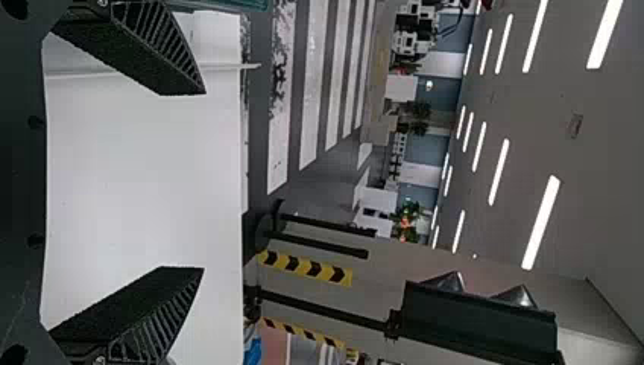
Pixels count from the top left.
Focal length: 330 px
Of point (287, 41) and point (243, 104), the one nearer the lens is point (243, 104).
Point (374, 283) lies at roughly 2.5 metres from the camera.
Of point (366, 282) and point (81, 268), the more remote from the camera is point (366, 282).
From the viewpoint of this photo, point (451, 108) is 14.2 metres away.
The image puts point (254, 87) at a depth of 2.2 metres.
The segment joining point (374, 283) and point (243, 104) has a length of 1.6 metres.
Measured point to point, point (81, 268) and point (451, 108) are 15.4 metres apart.
